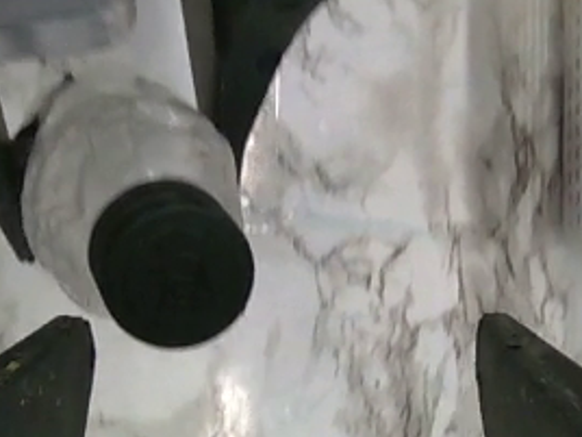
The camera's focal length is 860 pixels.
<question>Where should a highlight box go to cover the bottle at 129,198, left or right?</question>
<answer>Left</answer>
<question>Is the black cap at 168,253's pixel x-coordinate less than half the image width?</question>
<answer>Yes</answer>
